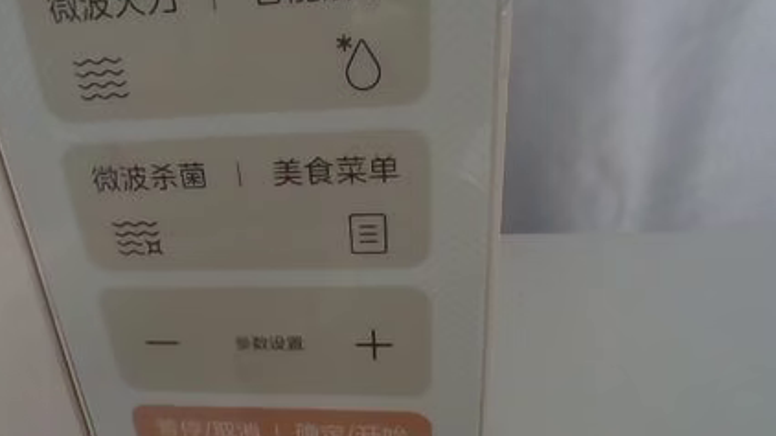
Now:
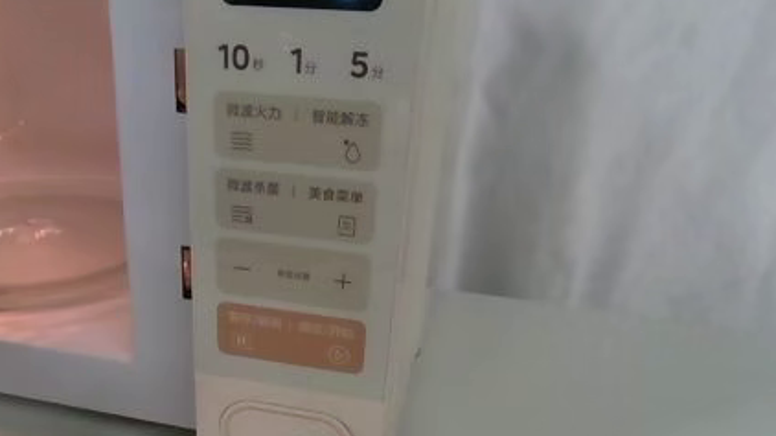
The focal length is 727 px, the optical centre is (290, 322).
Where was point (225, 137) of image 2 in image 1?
[62, 74]
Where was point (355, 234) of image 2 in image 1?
[389, 248]
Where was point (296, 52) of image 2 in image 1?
out of view
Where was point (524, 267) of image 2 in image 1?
[563, 188]
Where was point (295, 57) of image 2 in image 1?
out of view
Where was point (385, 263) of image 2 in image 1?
[460, 299]
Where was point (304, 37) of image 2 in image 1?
out of view
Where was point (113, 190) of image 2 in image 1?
hidden
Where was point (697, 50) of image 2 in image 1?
out of view
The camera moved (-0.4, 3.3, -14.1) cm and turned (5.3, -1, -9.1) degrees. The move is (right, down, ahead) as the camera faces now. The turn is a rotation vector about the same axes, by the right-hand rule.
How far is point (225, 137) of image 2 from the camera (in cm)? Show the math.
In image 1: (62, 74)
Lens distortion: small
Without the rotation = (62, 74) rotated by (-5.3, 1, 9.1) degrees = (117, 117)
Disparity in x = 117 - 225 = -108 px
Pixels from centre = 117 - 290 = -173 px
Depth = (focal length × move right - pixels from centre × move ahead) / disparity = (727 × (-0.4) - (-173) × (-14.1)) / (-108) = (-290.8 - 2439.3) / (-108) = -2730.1 / (-108) = 25.3 cm
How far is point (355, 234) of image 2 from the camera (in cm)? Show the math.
In image 1: (389, 248)
Lens distortion: small
Without the rotation = (389, 248) rotated by (-5.3, 1, 9.1) degrees = (407, 333)
Disparity in y = 333 - 234 = 99 px
Pixels from centre = 333 - 322 = 11 px
Depth = (focal length × move down - pixels from centre × move ahead) / disparity = (727 × 3.3 - 11 × (-14.1)) / 99 = (2399.1 - (-155.1)) / 99 = 2554.2 / 99 = 25.8 cm
